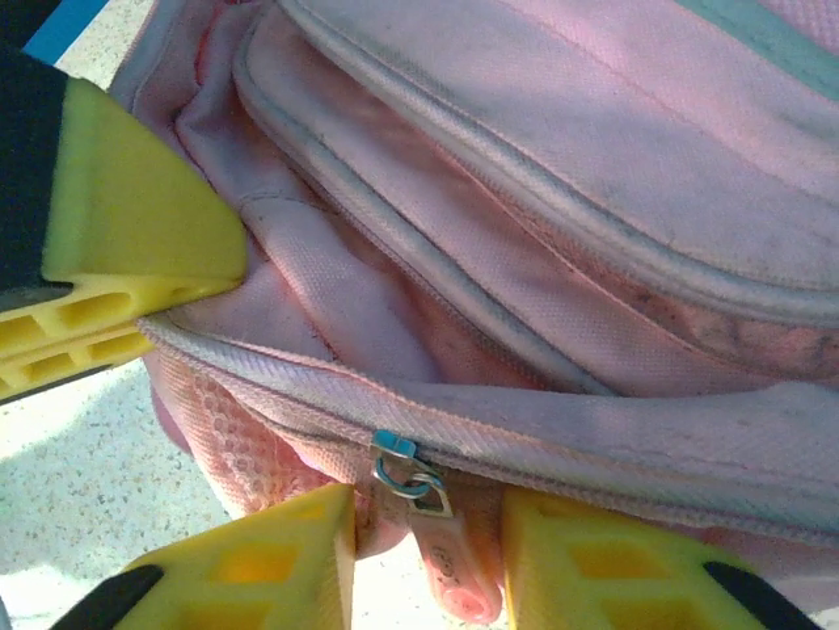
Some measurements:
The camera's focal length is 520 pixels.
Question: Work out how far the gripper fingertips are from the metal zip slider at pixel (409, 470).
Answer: The fingertips are 1.8 cm from the metal zip slider at pixel (409, 470).

